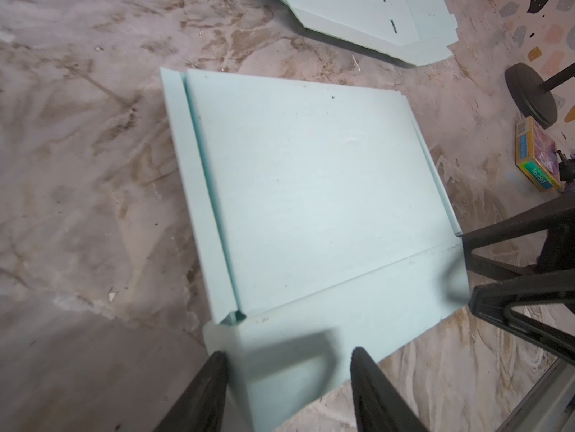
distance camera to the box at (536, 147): 13 inches
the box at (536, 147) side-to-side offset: 13 inches to the right
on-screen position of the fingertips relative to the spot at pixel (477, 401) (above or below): above
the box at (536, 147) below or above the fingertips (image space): above
